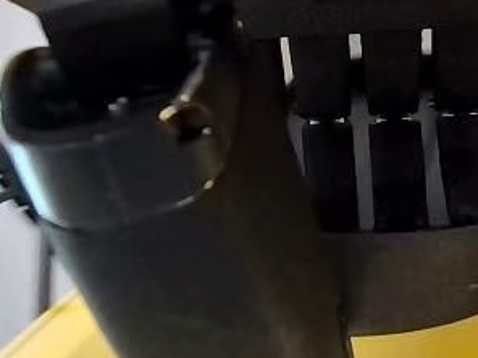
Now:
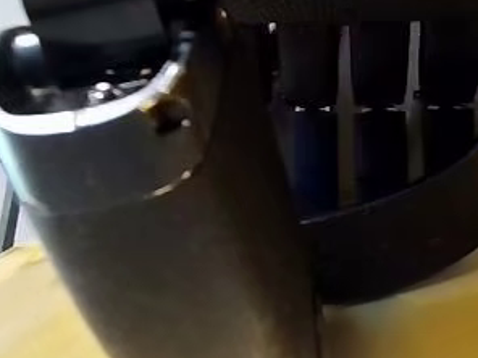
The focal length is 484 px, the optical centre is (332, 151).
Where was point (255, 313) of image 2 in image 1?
on the gripper
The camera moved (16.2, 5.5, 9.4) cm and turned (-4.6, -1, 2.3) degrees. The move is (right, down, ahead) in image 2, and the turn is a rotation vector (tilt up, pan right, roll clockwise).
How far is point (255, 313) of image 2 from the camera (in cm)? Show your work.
In image 1: it moves with the camera, so can't triangulate
Depth ≈ 6.9 cm
